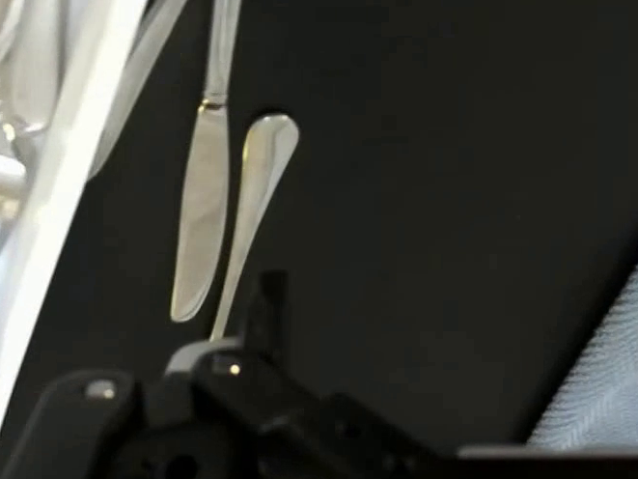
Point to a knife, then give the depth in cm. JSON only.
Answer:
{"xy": [204, 202], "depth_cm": 29.7}

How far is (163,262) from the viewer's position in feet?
1.02

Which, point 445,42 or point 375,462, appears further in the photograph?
point 445,42

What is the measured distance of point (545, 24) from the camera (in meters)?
0.28

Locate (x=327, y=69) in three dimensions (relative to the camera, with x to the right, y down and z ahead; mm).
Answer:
(4, -67, 276)

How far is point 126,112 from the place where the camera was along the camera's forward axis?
272 millimetres

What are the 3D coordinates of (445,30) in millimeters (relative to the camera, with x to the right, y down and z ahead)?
(50, -83, 276)

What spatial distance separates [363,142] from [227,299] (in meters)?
0.10

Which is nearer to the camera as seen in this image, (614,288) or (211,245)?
(211,245)

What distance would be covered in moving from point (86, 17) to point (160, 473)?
184mm

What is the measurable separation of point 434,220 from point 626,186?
0.10 meters

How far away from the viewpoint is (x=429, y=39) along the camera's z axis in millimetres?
277

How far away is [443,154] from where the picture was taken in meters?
0.31

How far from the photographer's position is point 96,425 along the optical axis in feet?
0.34

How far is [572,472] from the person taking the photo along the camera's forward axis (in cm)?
9.2

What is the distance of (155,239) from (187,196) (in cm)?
2.6

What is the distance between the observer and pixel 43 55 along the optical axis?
0.825 ft
